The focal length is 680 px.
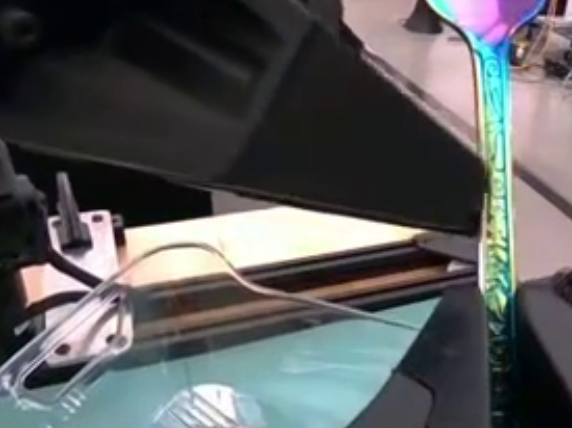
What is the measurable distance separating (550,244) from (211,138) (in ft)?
7.327

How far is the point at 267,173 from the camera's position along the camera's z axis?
0.353 ft

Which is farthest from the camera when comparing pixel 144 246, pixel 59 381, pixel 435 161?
pixel 144 246

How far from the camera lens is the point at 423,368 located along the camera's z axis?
0.075 metres

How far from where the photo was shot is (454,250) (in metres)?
0.569

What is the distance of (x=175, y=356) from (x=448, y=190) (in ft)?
1.332

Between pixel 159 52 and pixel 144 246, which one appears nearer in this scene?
pixel 159 52

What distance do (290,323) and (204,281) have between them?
74 millimetres

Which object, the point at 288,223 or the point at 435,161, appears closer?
the point at 435,161

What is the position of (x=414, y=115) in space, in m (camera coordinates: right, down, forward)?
(0.020, -0.015, 0.104)

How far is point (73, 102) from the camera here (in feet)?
0.373

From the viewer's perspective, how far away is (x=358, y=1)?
4.665 m

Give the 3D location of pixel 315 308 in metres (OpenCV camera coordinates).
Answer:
(0.023, 0.070, 0.511)

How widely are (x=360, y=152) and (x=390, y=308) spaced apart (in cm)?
42.9

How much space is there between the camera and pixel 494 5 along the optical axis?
0.373 ft

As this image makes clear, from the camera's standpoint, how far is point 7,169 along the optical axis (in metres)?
0.417

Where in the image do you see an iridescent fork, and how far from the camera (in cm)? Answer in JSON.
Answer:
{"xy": [491, 152], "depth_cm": 10.5}

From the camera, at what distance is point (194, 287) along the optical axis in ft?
1.727
